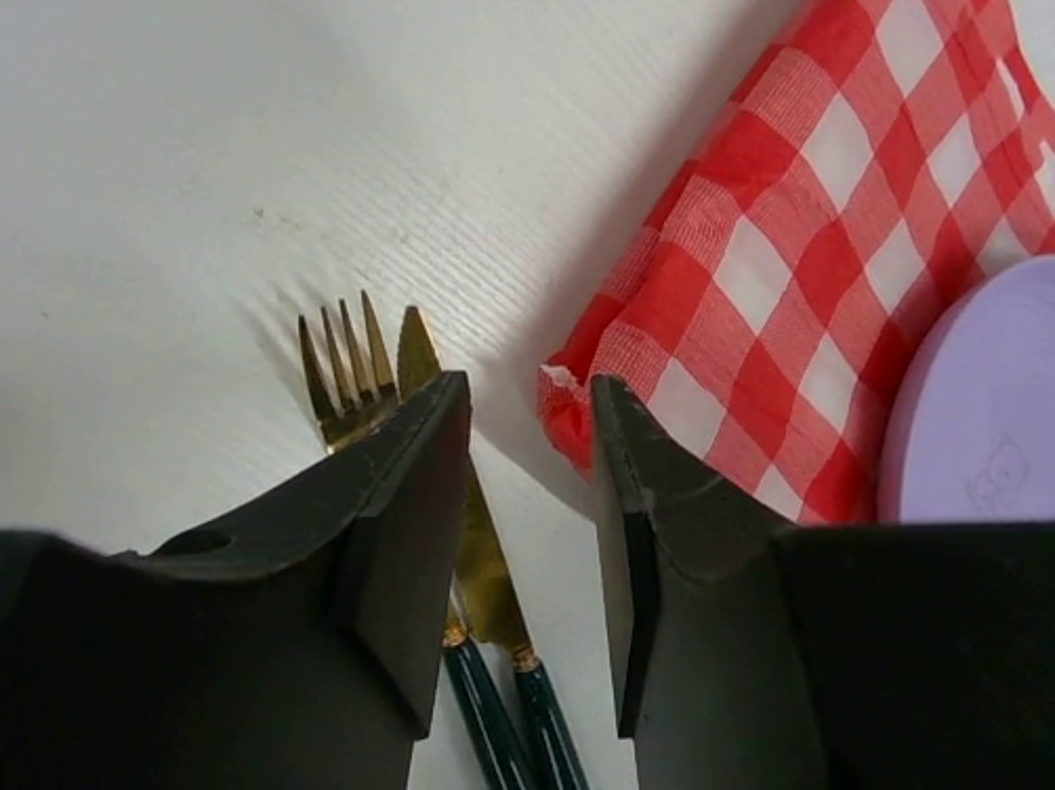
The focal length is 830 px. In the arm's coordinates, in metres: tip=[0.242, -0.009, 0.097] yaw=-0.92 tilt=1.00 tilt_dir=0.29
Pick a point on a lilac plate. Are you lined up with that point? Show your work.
Lilac plate: at (1032, 410)
Going straight down, the gripper lands at: (387, 359)
Error right in the image ≈ 0.296 m
Error up in the image ≈ -0.033 m
Image right, in the arm's axes = (cos(yaw), sin(yaw)) = (cos(-0.92), sin(-0.92)) = (0.606, -0.796)
Image up, in the arm's axes = (-sin(yaw), cos(yaw)) = (0.796, 0.606)
Move = error right × image right + error up × image up = 0.296 × (0.606, -0.796) + (-0.033) × (0.796, 0.606) = (0.153, -0.256) m
Goal = tip + move = (0.242, -0.009) + (0.153, -0.256) = (0.395, -0.265) m
Distance to move = √(0.153² + (-0.256)²) = 0.298 m
Lined up (within 0.02 m)? 0.298 ≥ 0.02, so no
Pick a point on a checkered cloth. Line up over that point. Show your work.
Checkered cloth: at (887, 160)
Going straight down, the gripper lands at: (387, 359)
Error right in the image ≈ 0.174 m
Error up in the image ≈ 0.067 m
Image right, in the arm's axes = (cos(yaw), sin(yaw)) = (cos(-0.92), sin(-0.92)) = (0.606, -0.796)
Image up, in the arm's axes = (-sin(yaw), cos(yaw)) = (0.796, 0.606)
Move = error right × image right + error up × image up = 0.174 × (0.606, -0.796) + 0.067 × (0.796, 0.606) = (0.159, -0.098) m
Goal = tip + move = (0.242, -0.009) + (0.159, -0.098) = (0.401, -0.107) m
Distance to move = √(0.159² + (-0.098)²) = 0.187 m
Lined up to begin with (within 0.02 m)? 0.187 ≥ 0.02, so no
